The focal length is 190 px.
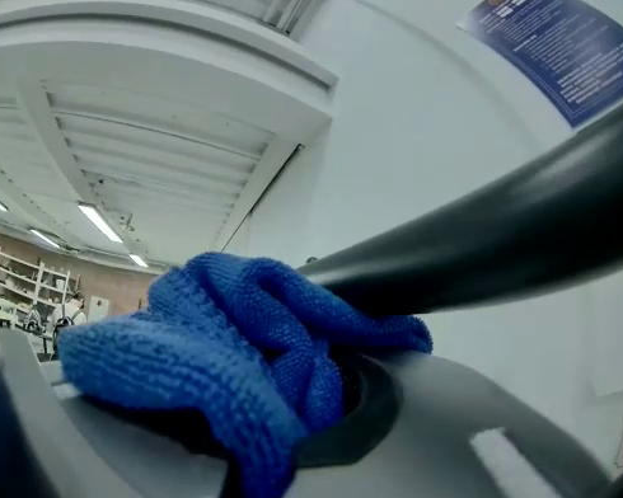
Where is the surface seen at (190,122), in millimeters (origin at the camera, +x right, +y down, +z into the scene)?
(-818, -857, 994)

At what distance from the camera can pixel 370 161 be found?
1.939 feet

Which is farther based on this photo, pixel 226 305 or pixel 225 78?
pixel 225 78

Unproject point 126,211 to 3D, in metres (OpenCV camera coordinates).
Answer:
(-2.409, -0.445, 1.837)

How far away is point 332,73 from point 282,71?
0.272 metres

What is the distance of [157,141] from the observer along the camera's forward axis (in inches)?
41.57

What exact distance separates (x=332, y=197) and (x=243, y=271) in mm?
720

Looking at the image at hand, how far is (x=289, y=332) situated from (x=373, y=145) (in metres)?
0.671

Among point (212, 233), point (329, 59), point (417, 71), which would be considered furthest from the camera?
point (212, 233)

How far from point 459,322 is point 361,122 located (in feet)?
2.309

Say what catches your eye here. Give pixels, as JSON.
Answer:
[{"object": "cloth", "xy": [229, 342]}]

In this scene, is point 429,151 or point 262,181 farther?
point 262,181

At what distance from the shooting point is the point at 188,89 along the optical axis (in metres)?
0.591

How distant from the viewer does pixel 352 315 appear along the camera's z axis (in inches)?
3.17

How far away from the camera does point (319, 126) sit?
86.6 cm

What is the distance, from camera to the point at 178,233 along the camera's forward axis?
2.580 m

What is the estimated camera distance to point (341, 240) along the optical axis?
2.222 feet

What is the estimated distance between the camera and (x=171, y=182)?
1520 mm
